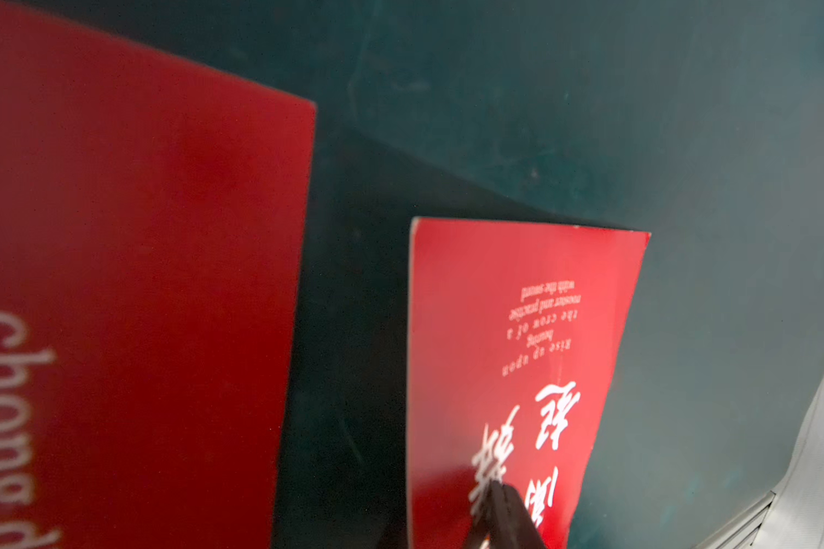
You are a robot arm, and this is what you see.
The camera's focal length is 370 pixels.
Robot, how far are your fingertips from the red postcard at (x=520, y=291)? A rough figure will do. About 5 cm straight-line.
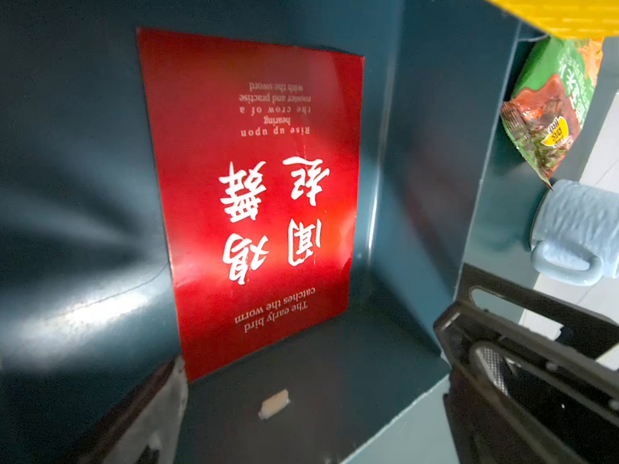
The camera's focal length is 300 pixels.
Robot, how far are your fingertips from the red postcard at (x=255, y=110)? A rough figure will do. About 10 cm straight-line.
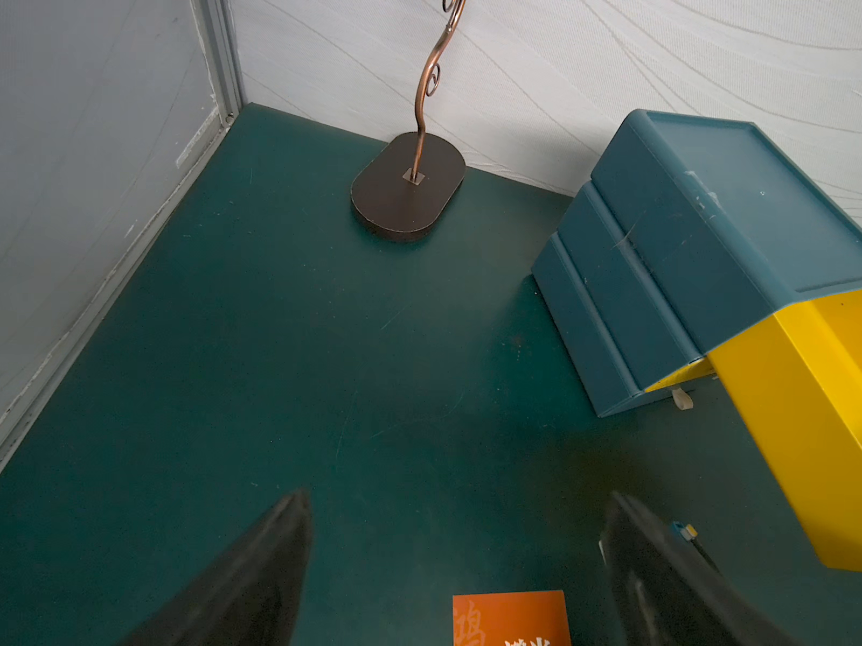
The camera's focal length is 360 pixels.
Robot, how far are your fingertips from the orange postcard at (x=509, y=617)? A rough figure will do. About 27 cm straight-line.
